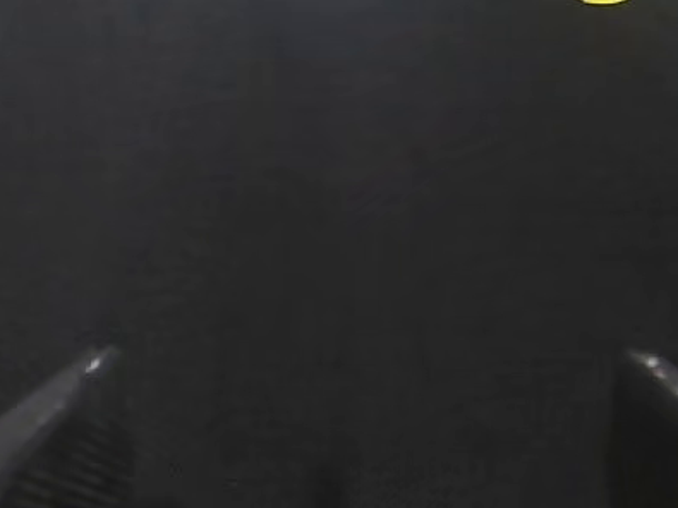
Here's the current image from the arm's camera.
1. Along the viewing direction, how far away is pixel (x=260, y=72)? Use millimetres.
Around 421 millimetres.
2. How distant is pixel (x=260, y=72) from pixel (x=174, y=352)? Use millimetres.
Around 163 millimetres.
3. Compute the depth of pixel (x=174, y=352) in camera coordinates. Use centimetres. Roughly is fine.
Around 32 centimetres.
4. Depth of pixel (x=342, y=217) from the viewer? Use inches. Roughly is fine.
Around 14 inches.
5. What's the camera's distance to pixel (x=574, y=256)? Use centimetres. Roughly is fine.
Around 35 centimetres.
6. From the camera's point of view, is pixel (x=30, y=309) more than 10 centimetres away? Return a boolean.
True
